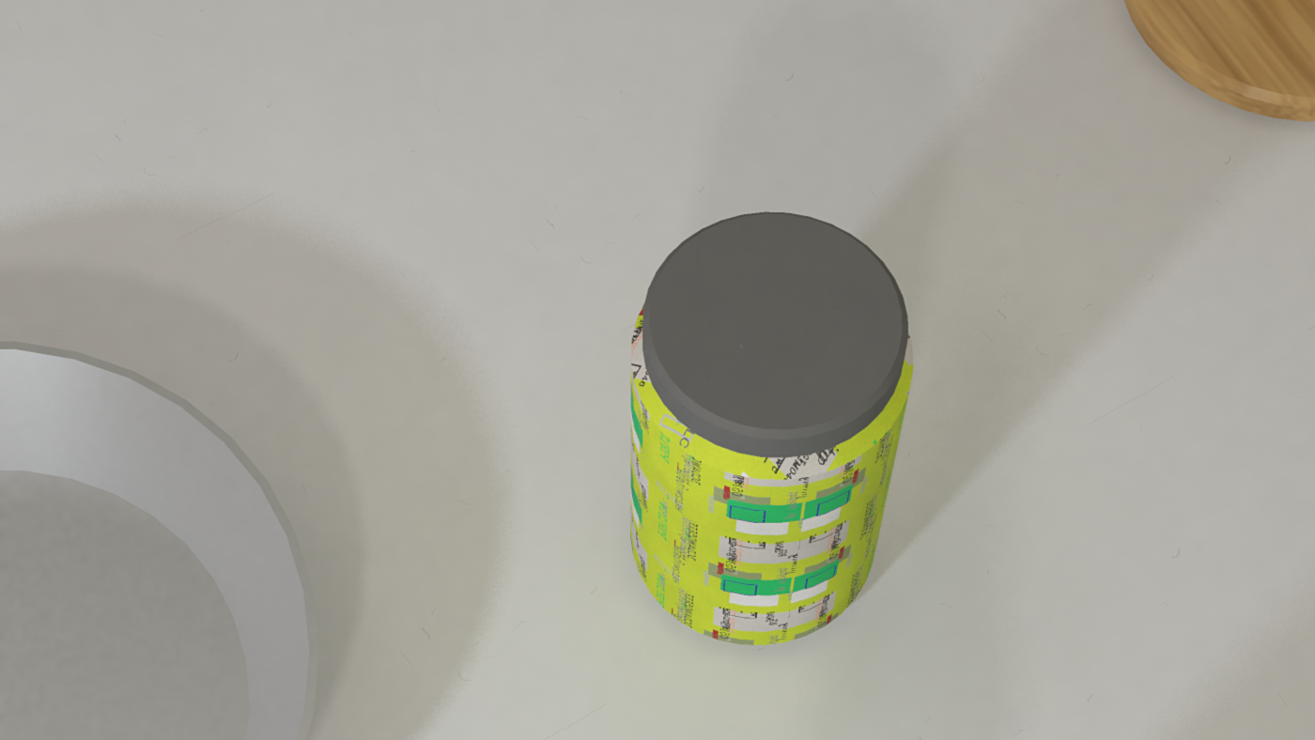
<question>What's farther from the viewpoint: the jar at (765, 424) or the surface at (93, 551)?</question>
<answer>surface at (93, 551)</answer>
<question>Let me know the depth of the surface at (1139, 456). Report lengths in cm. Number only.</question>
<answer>80.2</answer>
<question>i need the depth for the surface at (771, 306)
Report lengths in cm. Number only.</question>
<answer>66.2</answer>
